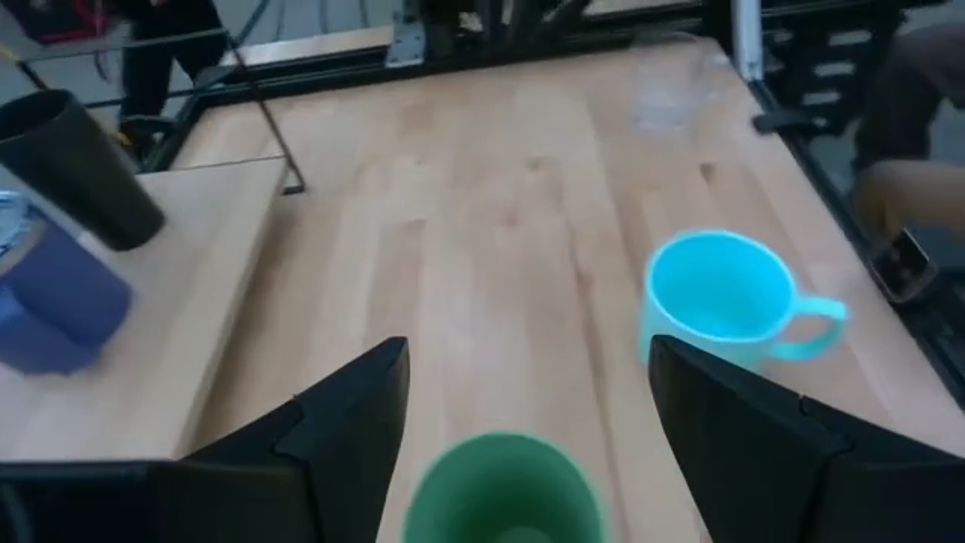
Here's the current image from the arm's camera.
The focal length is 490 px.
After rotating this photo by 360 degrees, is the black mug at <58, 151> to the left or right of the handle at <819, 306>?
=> left
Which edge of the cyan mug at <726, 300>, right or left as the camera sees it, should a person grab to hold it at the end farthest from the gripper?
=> right
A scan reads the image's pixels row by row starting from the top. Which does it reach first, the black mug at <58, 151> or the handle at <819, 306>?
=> the black mug
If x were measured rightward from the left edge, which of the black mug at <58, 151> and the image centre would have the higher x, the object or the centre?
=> the centre
